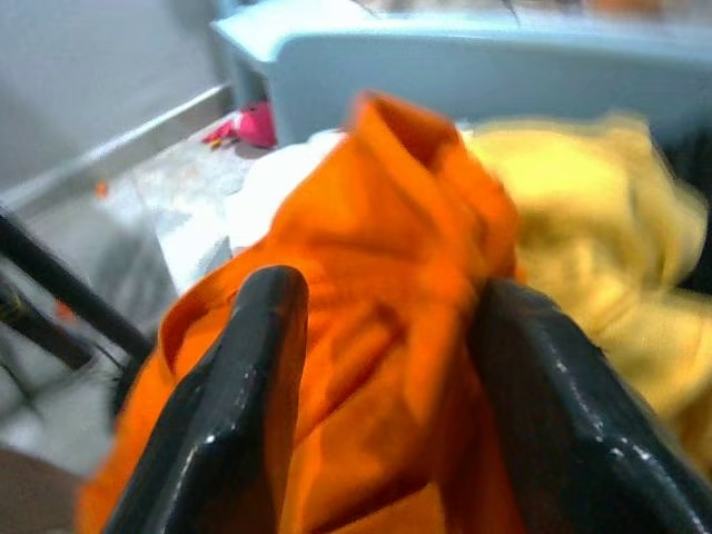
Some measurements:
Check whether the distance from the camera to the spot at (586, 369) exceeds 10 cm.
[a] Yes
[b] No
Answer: b
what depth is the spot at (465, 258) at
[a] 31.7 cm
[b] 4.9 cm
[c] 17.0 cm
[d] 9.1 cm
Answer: d
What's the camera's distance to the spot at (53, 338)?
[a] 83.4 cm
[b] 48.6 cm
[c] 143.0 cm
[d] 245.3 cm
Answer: a
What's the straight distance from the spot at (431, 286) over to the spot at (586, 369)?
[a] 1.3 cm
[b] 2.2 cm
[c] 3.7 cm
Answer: c
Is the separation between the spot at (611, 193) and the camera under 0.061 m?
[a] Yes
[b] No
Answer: b
